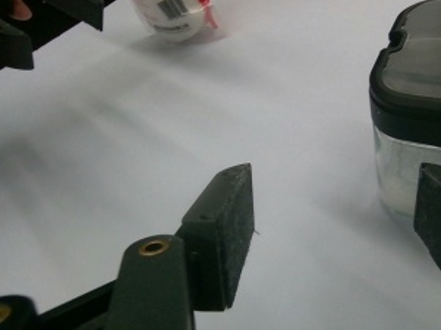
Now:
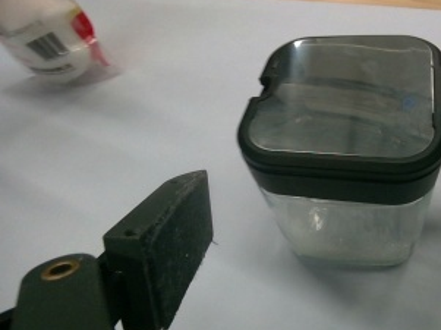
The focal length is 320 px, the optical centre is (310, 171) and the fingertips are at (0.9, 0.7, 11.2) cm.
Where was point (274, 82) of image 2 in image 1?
[405, 37]
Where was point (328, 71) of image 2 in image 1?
out of view
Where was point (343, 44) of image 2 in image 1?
out of view
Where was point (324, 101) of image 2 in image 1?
out of view
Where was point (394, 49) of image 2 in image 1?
out of view
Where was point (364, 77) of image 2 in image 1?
out of view
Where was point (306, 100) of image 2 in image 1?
[438, 54]
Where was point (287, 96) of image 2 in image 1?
[418, 49]
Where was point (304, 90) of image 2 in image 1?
[435, 45]
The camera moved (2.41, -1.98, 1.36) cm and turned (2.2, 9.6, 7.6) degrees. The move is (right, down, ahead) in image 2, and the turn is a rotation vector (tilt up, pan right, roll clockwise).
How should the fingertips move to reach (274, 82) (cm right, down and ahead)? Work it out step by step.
Same point in image 1: (405, 37)
Lens distortion: small
Corrected for the turn = (405, 37) rotated by (-2.2, -9.6, -7.6) degrees = (331, 48)
Shift in x = 331 - 274 = 57 px
Pixels from centre = 331 - 310 = 21 px
Depth = (focal length · move right - pixels from centre · move ahead) / shift = (320 · 2.41 - 21 · 1.36) / 57 = (771.2 - 28.56) / 57 = 742.64 / 57 = 13.0 cm
Right of the camera = (x - centre x) · depth / focal length = (274 - 310) · 13.0 / 320 = -1.5 cm
Down from the camera = (y - centre y) · depth / focal length = (82 - 171) · 13.0 / 320 = -3.6 cm
Offset = (right, down, depth) - fingertips = (-1.5, -3.6, 13.0) - (0.9, 0.7, 11.2) = (-2.4, -4.3, 1.8) cm
Would the fingertips close on that exact spot? no
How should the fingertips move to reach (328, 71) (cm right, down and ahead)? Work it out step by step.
Same point in image 1: out of view, so can't triangulate
Estimated depth ≈ 12.8 cm
Right of the camera = (x - centre x) · depth / focal length = (328 - 310) · 12.8 / 320 = 0.7 cm
Down from the camera = (y - centre y) · depth / focal length = (71 - 171) · 12.8 / 320 = -4.0 cm
Offset = (right, down, depth) - fingertips = (0.7, -4.0, 12.8) - (0.9, 0.7, 11.2) = (-0.2, -4.7, 1.6) cm
Would the fingertips close on that exact spot? no
